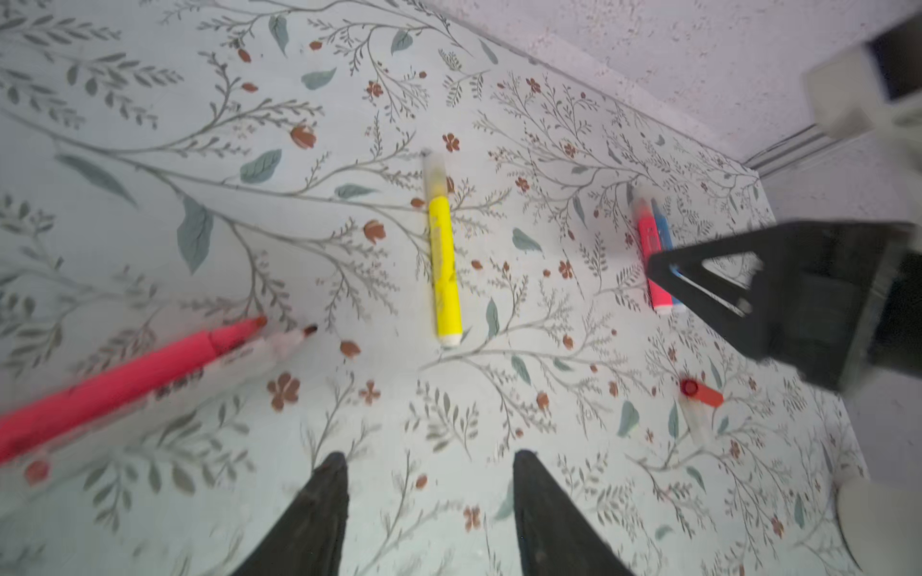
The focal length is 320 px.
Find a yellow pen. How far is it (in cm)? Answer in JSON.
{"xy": [442, 269], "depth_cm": 22.1}
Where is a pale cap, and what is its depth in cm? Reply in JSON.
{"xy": [695, 424], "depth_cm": 30.1}
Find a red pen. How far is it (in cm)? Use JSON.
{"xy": [125, 379], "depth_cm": 13.8}
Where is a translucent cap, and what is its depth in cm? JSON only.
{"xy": [433, 169], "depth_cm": 25.2}
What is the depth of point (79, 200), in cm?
15.6
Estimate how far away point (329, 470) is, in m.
0.076
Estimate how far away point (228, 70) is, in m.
0.206
